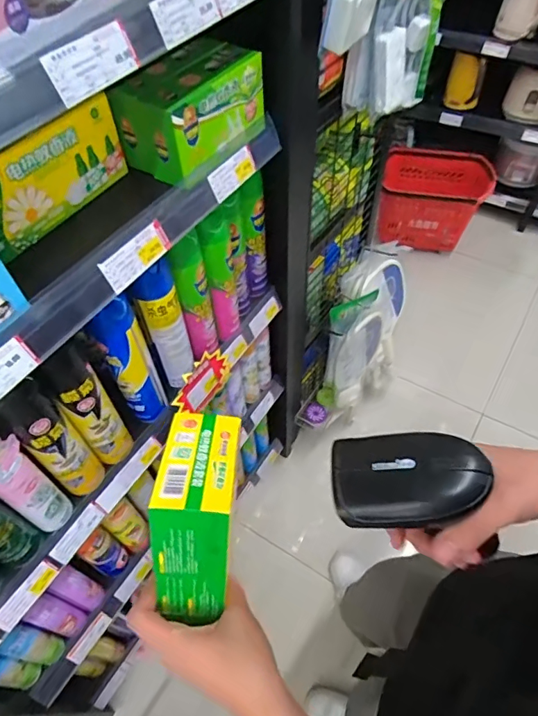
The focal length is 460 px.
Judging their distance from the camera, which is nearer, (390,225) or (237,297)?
(237,297)

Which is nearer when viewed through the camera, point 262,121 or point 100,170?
point 100,170

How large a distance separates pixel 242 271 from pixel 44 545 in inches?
22.02

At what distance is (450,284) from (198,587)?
2.107m

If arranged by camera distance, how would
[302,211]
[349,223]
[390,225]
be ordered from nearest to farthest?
[302,211] < [349,223] < [390,225]

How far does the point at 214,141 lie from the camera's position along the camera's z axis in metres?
0.615

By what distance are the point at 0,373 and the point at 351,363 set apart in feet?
3.348

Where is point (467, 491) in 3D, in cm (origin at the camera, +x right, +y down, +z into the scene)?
(12.3, 8.3, 28.8)

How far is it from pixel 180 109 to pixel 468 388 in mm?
2086

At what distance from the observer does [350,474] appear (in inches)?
11.96

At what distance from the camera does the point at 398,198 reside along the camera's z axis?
6.389 feet

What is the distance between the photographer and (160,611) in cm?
39.2

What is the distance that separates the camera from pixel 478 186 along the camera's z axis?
202.1 centimetres

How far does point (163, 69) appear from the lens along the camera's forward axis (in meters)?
0.605

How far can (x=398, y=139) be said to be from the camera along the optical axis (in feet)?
7.273

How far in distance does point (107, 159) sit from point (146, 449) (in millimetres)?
454

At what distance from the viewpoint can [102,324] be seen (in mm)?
596

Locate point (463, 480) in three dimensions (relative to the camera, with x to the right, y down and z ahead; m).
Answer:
(0.121, 0.077, 0.289)

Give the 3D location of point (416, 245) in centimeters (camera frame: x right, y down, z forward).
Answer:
(66.8, -50.9, 215.3)

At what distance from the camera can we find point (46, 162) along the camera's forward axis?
1.754 feet

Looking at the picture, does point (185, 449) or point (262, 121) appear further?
point (262, 121)

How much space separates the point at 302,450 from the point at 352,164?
100.8 centimetres

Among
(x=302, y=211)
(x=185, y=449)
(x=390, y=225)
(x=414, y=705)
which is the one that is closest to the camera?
(x=185, y=449)
